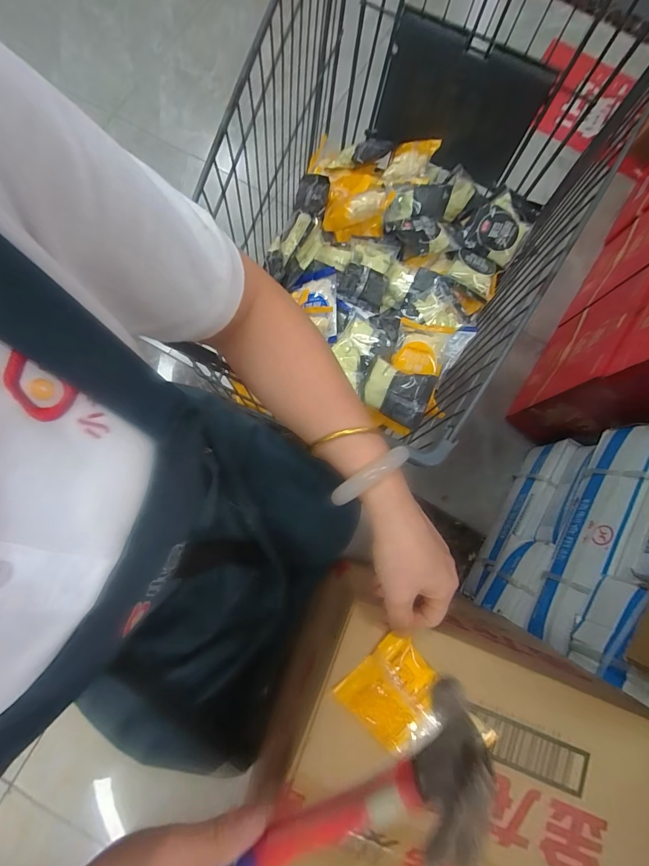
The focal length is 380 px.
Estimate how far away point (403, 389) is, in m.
0.502
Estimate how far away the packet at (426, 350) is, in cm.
53.1
